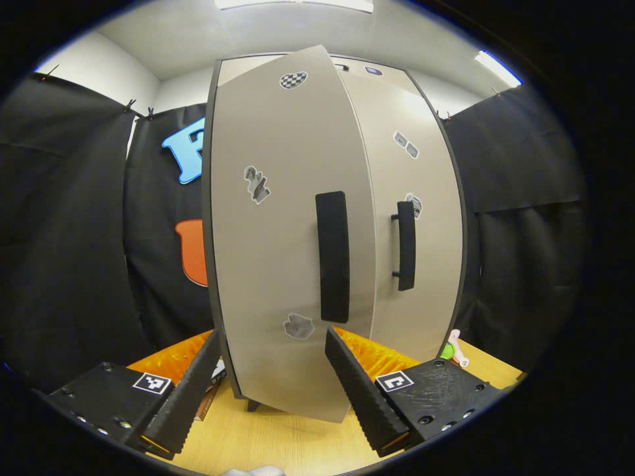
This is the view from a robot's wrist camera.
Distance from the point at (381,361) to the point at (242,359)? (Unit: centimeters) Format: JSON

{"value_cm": 27.5}

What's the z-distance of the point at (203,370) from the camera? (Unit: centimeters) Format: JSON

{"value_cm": 8.5}

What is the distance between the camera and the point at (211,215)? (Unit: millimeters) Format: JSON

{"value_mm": 273}

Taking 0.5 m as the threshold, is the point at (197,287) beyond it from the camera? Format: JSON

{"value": true}

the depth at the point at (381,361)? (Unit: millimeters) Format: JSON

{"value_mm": 97}

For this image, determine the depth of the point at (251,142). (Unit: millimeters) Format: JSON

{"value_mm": 235}

